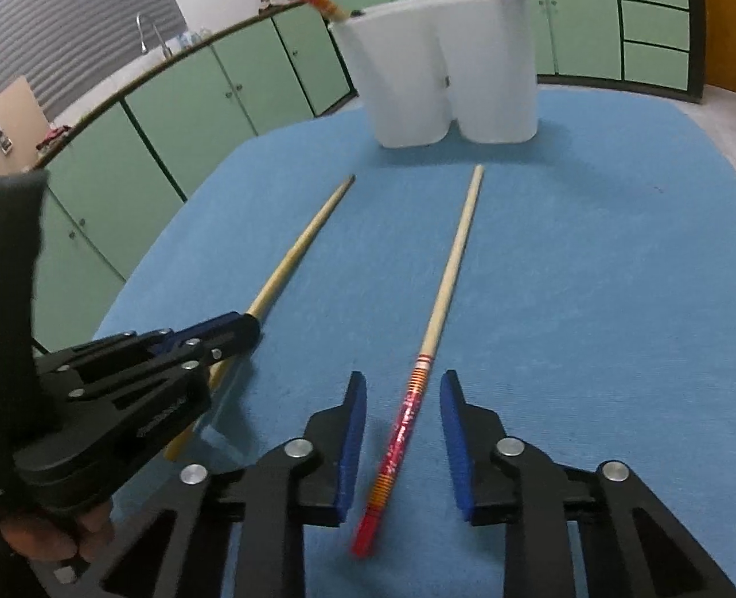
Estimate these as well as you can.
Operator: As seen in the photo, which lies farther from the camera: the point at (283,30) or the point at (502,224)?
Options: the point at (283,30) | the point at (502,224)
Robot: the point at (283,30)
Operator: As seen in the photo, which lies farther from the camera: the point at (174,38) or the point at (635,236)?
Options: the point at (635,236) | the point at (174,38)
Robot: the point at (174,38)
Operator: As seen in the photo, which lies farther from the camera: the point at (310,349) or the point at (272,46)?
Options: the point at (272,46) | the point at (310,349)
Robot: the point at (272,46)
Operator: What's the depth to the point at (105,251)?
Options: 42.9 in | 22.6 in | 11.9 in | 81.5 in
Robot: 42.9 in
